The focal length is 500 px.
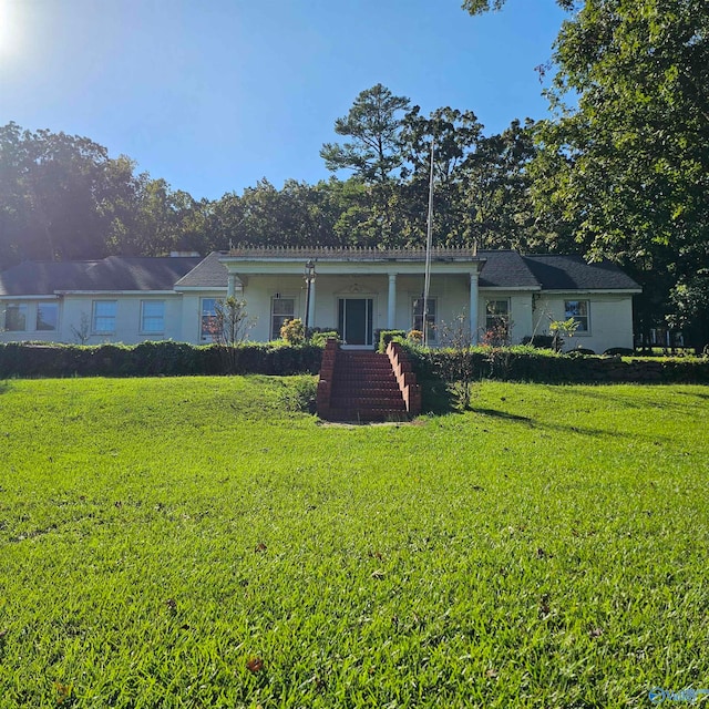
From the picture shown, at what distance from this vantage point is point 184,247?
128 feet

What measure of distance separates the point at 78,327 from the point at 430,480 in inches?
818

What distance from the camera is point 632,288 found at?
2012 cm

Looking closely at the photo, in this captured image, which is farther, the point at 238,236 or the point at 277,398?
the point at 238,236

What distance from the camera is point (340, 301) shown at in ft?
68.8

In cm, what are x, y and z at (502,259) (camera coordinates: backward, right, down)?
(-2192, 648, -415)

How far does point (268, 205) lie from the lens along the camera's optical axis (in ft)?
125

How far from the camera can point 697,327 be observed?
27859 mm

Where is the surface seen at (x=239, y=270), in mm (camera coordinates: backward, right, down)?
(-19203, -4401, -3211)

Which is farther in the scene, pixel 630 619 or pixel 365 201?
pixel 365 201

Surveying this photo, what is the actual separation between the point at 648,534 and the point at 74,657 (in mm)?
3868

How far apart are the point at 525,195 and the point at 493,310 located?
15.0 metres

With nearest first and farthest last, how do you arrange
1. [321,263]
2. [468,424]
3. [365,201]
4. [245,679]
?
[245,679] → [468,424] → [321,263] → [365,201]

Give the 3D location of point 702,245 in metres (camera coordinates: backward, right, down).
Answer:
(-17.75, 12.36, -3.87)

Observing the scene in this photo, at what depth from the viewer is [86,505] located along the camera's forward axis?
14.8 ft

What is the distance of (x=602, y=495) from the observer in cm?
481

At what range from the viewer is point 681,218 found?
1075 cm

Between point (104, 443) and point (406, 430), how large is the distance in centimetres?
474

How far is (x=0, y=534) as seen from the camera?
3836 millimetres

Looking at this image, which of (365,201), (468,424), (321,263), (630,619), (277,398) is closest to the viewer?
(630,619)

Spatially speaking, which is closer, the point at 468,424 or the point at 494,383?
the point at 468,424

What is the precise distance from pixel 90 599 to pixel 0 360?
1415 centimetres

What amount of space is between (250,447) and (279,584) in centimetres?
435
